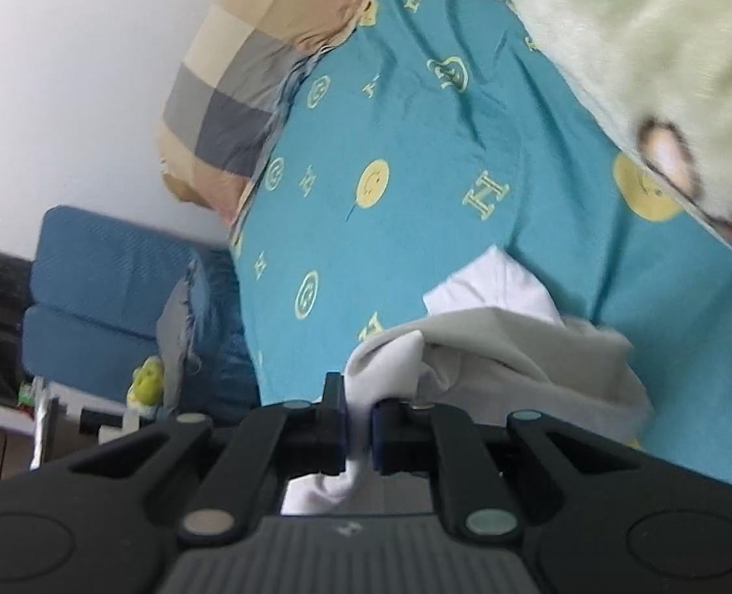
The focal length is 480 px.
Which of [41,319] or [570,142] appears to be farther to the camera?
[41,319]

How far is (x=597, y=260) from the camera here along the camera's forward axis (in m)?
0.329

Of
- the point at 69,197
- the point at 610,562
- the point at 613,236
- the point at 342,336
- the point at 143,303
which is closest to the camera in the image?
the point at 610,562

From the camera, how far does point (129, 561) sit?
4.7 centimetres

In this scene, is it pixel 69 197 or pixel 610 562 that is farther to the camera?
pixel 69 197

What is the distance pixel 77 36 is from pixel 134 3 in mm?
186

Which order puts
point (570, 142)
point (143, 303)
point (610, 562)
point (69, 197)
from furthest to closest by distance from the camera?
point (143, 303) > point (69, 197) > point (570, 142) > point (610, 562)

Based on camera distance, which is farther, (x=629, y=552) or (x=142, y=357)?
(x=142, y=357)

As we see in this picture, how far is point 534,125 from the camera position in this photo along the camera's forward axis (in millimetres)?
418

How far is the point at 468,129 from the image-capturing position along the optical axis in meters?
0.504

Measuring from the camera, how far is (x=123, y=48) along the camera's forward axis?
1.090 m

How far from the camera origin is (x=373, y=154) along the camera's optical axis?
0.652m

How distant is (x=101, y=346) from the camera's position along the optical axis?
1490 mm

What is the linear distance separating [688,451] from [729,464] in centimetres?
3.0

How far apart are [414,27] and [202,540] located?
2.495 ft

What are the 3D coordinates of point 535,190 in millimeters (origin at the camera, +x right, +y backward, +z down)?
(149, -401, -92)

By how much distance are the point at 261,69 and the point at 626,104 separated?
0.958m

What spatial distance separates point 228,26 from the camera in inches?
38.92

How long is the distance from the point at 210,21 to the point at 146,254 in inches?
30.30

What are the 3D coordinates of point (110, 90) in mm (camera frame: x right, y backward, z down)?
(-724, -1150, -579)

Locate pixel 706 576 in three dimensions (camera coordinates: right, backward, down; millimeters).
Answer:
(41, -40, 34)

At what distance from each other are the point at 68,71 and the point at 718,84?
4.775 feet

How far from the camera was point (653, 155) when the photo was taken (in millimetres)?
205
